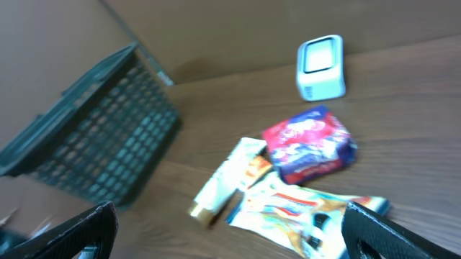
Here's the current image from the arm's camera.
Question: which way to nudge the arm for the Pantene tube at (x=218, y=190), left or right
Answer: left

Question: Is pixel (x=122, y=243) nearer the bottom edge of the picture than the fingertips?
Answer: yes

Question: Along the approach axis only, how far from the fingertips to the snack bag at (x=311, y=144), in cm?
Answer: roughly 25.9cm

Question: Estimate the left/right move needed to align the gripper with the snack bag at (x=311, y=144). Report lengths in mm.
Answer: 132mm to the right

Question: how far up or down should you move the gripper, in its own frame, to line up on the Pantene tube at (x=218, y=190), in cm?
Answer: 22.3cm down

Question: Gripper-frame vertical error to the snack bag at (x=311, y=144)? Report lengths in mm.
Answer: 107mm down

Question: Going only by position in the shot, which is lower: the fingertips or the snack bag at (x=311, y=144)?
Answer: the fingertips

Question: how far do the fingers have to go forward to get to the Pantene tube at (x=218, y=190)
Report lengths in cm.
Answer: roughly 28.7cm

